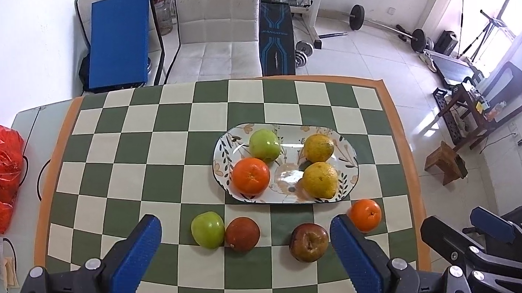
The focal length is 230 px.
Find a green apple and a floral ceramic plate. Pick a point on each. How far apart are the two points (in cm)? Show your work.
Green apple: at (264, 143), depth ≈ 38.4 cm
Floral ceramic plate: at (284, 189), depth ≈ 39.7 cm
Gap in the image plane ≈ 8.8 cm
Depth gap = 39.7 - 38.4 = 1.3 cm
Straight-line distance = sqrt(gap in the image plane^2 + depth gap^2) = sqrt(8.8^2 + 1.3^2) = 8.9 cm
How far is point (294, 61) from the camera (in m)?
1.408
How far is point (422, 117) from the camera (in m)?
1.427
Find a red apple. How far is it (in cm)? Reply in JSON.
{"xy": [309, 239], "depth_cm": 31.5}
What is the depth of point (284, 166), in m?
0.418
